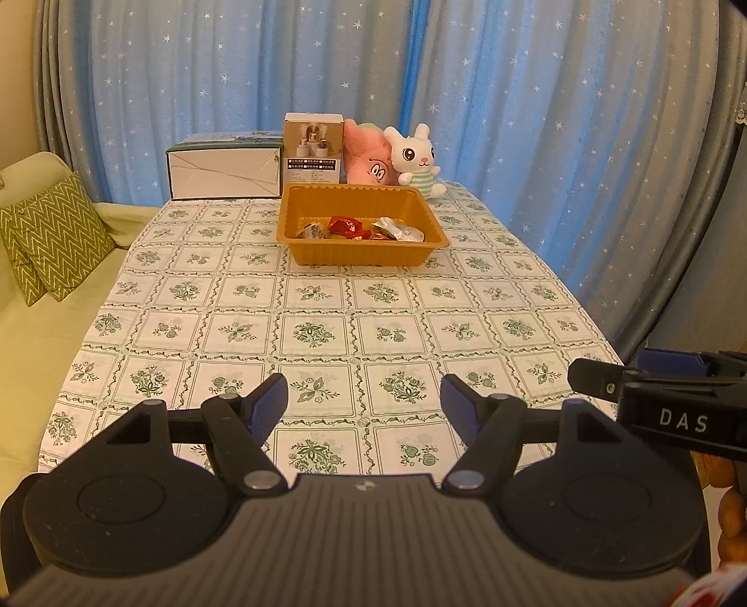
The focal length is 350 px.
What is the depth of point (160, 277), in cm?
50.0
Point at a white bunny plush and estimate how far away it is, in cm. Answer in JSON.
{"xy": [413, 157], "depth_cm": 74.9}
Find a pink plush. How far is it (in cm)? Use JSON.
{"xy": [367, 150], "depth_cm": 76.9}
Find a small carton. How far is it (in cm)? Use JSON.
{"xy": [312, 137], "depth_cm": 71.3}
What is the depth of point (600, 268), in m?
1.153
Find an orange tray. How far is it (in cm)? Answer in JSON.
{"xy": [307, 203], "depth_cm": 66.9}
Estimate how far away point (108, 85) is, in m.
0.872
